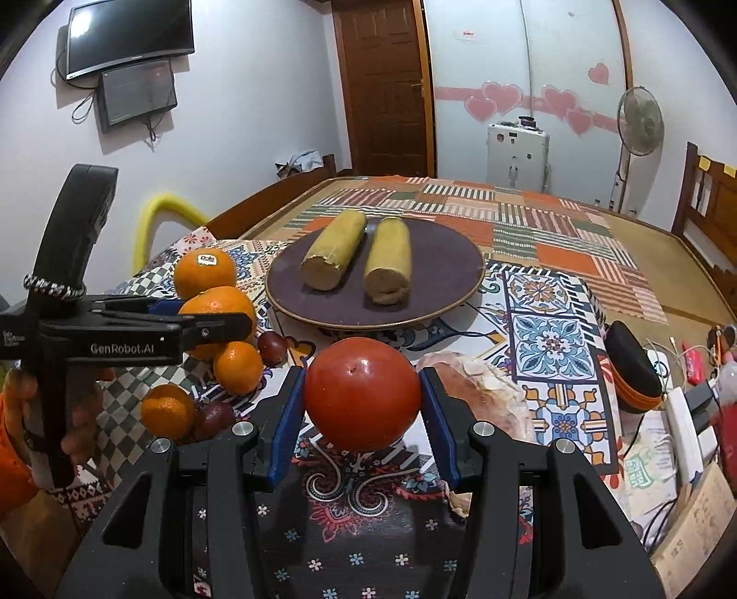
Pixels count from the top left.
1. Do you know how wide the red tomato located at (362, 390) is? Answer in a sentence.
To fit around the red tomato located at (362, 390), the fingers should spread 4.4 cm.
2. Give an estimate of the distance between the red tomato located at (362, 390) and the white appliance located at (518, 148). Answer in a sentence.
distance from the red tomato located at (362, 390) to the white appliance located at (518, 148) is roughly 173.7 cm
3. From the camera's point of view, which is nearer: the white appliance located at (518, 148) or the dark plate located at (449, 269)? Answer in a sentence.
Between the white appliance located at (518, 148) and the dark plate located at (449, 269), the lens is nearest to the dark plate.
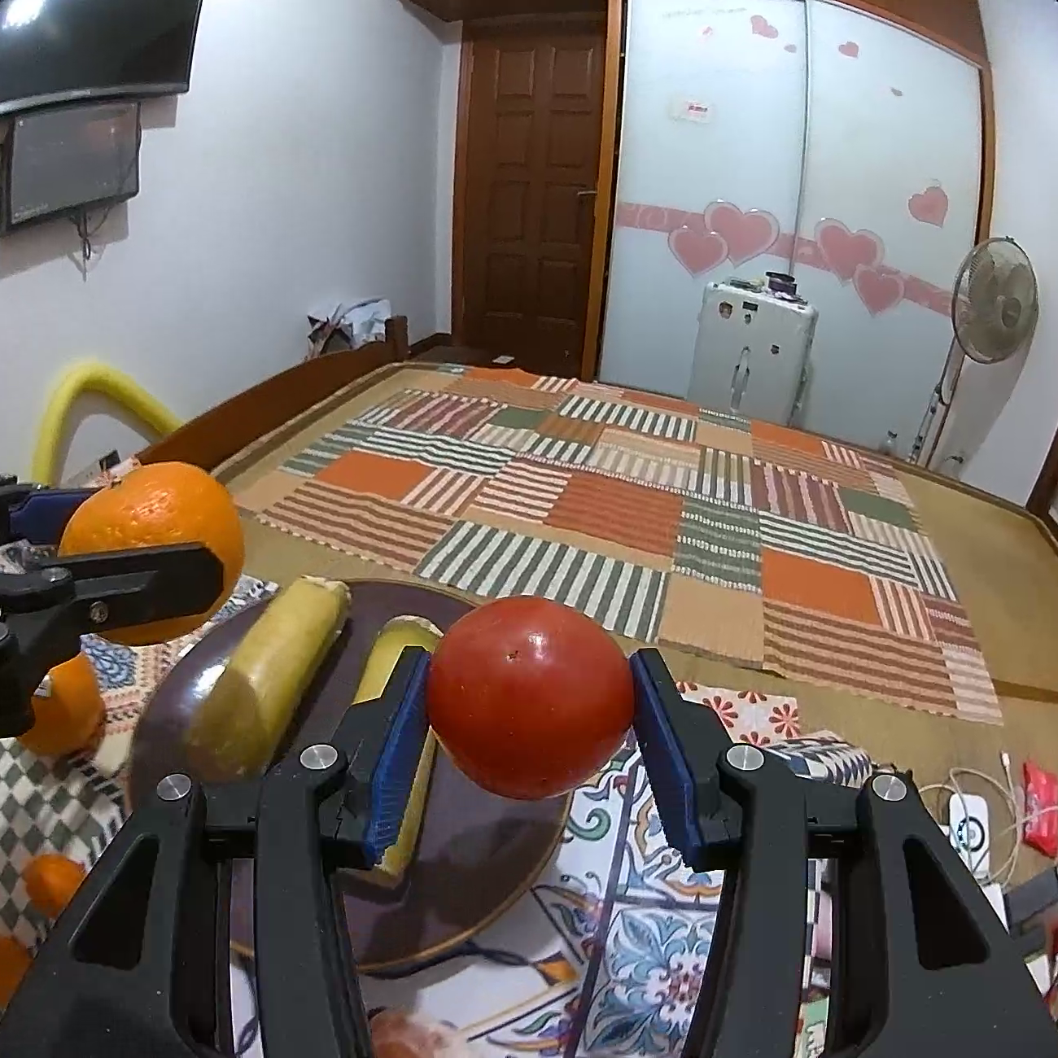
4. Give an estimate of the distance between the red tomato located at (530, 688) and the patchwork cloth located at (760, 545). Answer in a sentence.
distance from the red tomato located at (530, 688) to the patchwork cloth located at (760, 545) is roughly 67.2 cm
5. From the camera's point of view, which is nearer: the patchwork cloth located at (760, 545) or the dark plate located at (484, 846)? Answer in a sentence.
Between the patchwork cloth located at (760, 545) and the dark plate located at (484, 846), the lens is nearest to the dark plate.
